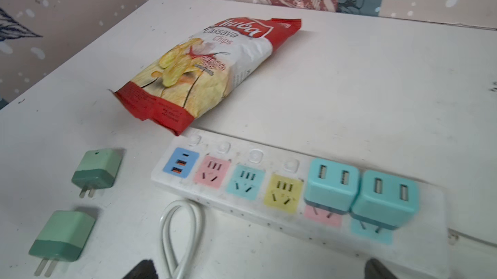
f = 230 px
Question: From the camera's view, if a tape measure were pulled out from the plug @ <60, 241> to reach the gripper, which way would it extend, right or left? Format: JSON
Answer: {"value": "right"}

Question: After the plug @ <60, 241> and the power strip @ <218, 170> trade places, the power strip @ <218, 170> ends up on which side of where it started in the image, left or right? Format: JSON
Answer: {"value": "left"}

